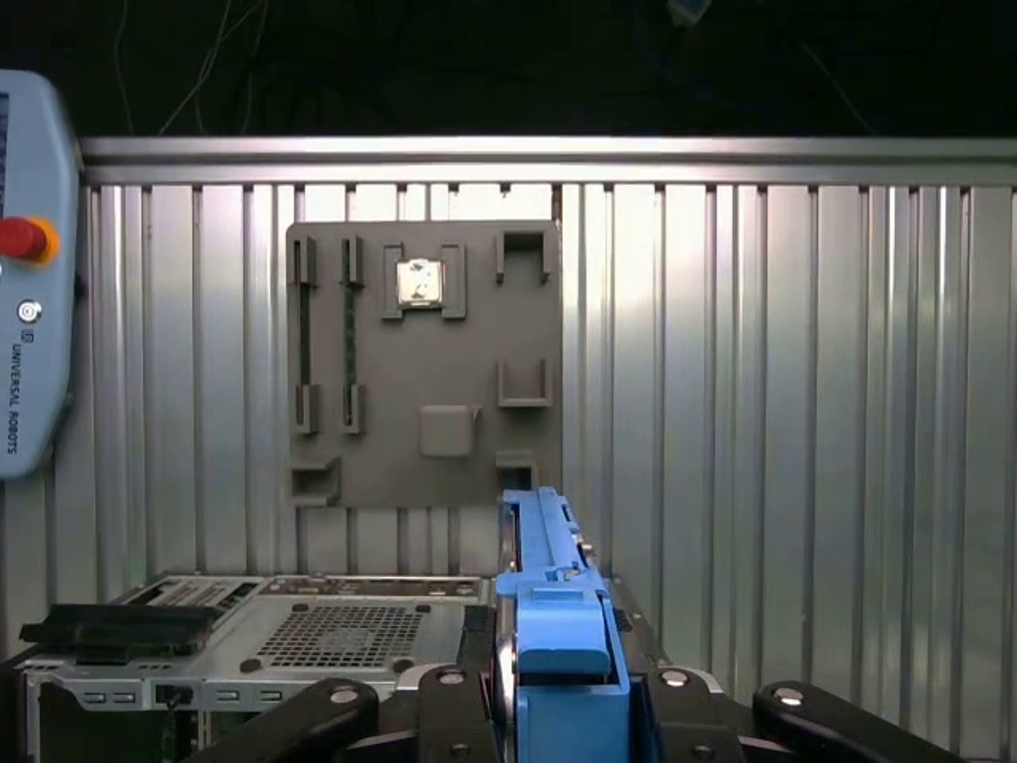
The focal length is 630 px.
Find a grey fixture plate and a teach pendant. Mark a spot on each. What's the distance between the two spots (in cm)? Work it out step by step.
Grey fixture plate: at (420, 364), depth: about 47.3 cm
Teach pendant: at (30, 271), depth: about 44.5 cm
Difference in the image plane: about 28.4 cm
Depth difference = 47.3 - 44.5 = 2.8 cm
Total distance = sqrt(difference in the image plane^2 + depth difference^2) = sqrt(28.4^2 + 2.8^2) = 28.5 cm
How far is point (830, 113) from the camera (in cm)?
128.6
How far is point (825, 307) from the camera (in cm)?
48.2
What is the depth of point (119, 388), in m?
0.482
